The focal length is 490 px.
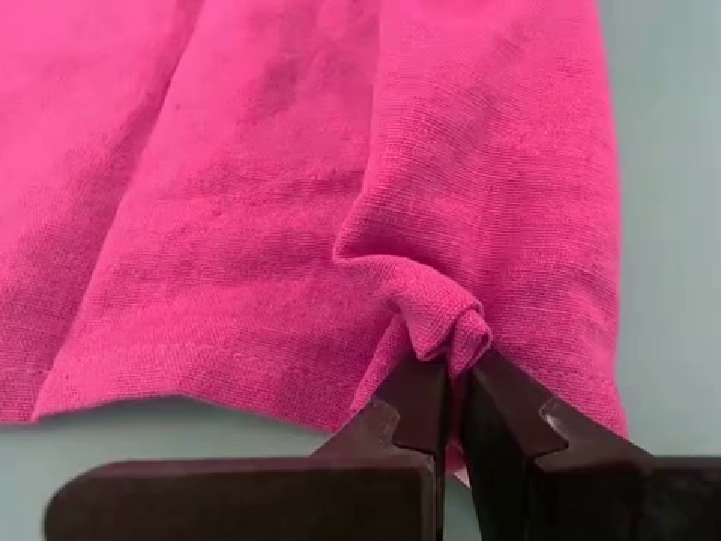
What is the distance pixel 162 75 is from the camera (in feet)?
0.563

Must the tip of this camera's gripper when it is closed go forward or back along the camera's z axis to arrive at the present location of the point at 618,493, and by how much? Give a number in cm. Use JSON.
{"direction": "back", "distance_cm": 7.1}

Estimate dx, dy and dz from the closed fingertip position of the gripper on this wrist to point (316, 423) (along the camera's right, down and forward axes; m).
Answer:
(-0.031, 0.016, 0.009)

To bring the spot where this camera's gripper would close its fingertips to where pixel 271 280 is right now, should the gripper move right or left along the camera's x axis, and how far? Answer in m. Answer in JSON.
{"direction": "left", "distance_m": 0.044}

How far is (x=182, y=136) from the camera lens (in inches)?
6.21

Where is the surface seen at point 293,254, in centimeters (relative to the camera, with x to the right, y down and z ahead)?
(-1.8, -0.4, 13.4)

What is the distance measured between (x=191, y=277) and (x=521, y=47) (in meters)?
0.110

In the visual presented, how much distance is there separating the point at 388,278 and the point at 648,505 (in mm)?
74

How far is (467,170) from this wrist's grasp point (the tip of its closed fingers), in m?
0.046

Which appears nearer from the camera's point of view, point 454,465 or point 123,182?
point 454,465

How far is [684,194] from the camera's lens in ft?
0.428

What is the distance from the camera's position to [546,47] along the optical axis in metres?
0.131

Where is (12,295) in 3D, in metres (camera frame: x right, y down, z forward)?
(-0.096, 0.007, 0.144)

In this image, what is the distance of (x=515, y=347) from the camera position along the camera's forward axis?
4.04 inches

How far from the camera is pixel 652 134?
13.9 centimetres

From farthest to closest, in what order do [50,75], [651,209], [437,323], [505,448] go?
[50,75] → [651,209] → [437,323] → [505,448]

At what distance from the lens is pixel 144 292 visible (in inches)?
5.42

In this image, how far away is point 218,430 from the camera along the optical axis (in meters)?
0.130

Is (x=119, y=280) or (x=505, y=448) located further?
(x=119, y=280)

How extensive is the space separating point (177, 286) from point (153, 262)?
0.011 m

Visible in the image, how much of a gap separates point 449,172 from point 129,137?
0.351 feet

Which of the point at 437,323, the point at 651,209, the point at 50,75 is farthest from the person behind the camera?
the point at 50,75

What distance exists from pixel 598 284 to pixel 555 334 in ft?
0.052

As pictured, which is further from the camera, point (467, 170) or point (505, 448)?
point (467, 170)

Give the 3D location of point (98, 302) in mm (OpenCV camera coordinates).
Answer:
(-72, 9, 140)

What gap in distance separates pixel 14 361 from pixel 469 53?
0.148 metres

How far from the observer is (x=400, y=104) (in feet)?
0.396
